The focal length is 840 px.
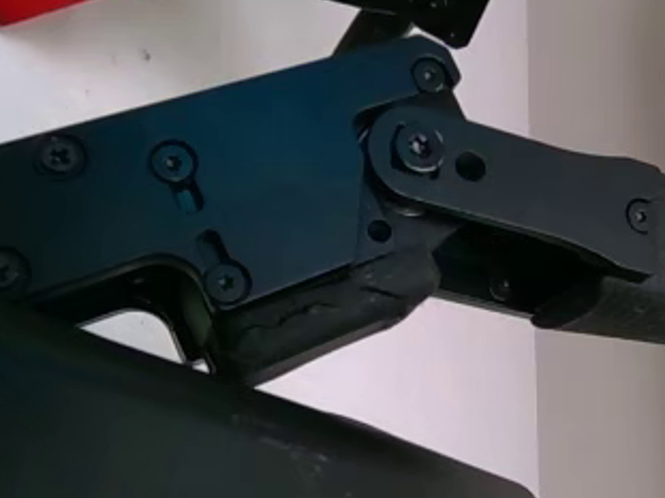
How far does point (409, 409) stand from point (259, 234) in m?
0.42

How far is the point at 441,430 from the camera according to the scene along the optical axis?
0.52 meters

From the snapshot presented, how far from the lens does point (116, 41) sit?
31.1 cm

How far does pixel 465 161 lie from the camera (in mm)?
89

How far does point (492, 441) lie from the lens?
0.60 metres

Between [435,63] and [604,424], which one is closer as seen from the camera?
[435,63]

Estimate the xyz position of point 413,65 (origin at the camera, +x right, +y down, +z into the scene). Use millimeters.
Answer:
(9, -20, 93)

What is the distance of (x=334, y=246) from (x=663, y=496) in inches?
24.83

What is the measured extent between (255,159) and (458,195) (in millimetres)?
21

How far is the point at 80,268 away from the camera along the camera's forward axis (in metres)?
0.08

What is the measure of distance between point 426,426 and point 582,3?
0.58m

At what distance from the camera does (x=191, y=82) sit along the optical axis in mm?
346

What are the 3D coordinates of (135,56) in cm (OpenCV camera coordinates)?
(-6.9, -6.9, 31.9)

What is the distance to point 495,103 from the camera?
740mm

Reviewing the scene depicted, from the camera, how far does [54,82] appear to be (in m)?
0.28

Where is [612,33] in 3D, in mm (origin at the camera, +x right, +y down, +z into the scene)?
(294, -229, 859)

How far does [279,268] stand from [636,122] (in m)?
0.79

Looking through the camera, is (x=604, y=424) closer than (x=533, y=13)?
Yes

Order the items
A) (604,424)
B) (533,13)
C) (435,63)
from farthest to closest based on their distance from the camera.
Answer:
(533,13) > (604,424) > (435,63)

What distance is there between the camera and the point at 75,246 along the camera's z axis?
0.254 ft

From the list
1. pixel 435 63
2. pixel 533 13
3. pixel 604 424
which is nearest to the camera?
pixel 435 63

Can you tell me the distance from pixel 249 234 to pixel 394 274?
0.60 inches
